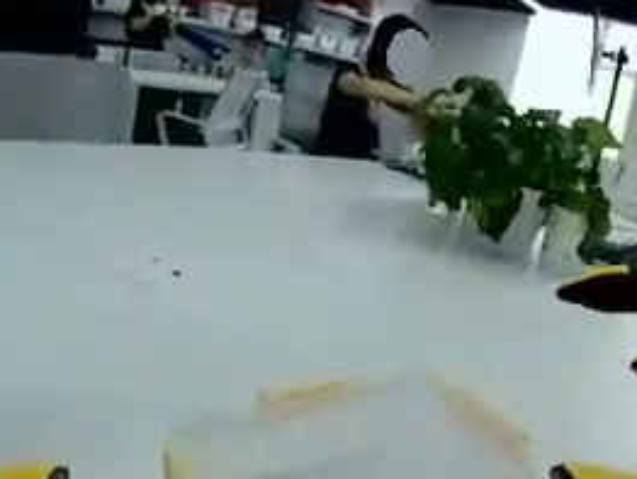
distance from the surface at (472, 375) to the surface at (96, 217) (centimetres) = 49
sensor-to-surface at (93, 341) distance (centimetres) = 38
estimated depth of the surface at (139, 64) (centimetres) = 404
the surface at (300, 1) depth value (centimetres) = 417
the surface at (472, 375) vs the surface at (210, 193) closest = surface at (472, 375)
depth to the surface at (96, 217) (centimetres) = 62
